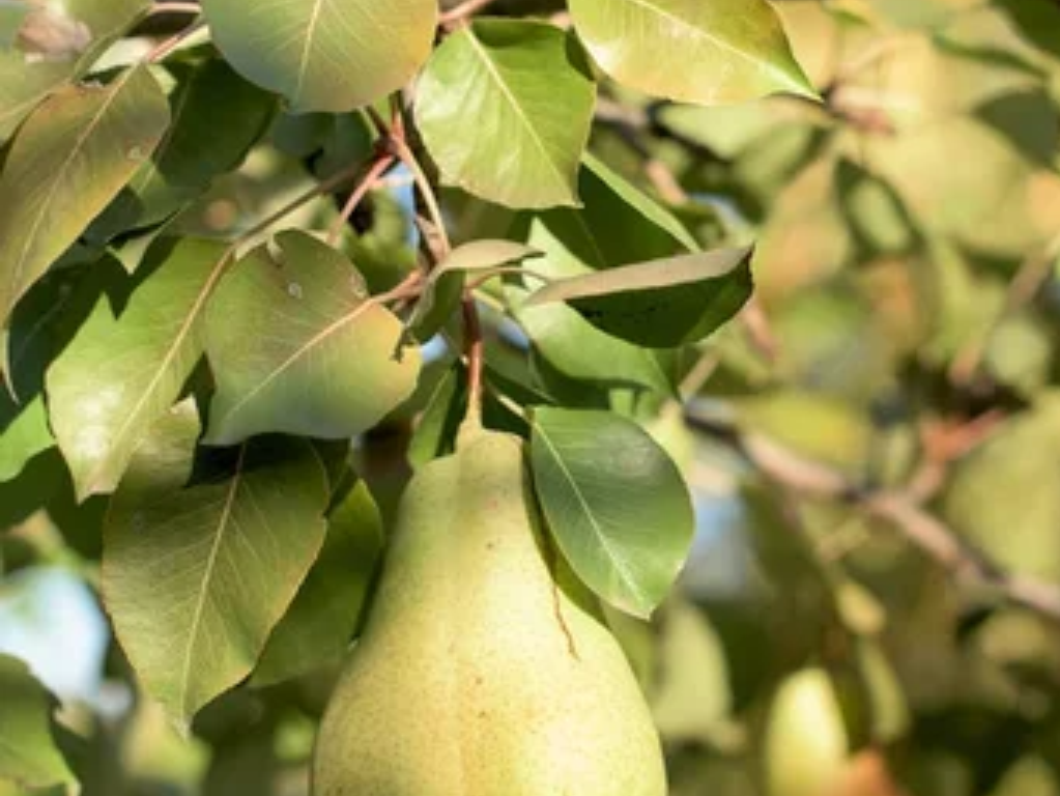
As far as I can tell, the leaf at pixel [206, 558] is 583 millimetres from the camera.
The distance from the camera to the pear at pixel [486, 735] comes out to 578 millimetres.
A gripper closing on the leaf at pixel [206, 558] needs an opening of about 48 millimetres.
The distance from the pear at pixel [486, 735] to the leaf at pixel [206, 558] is 59 millimetres.
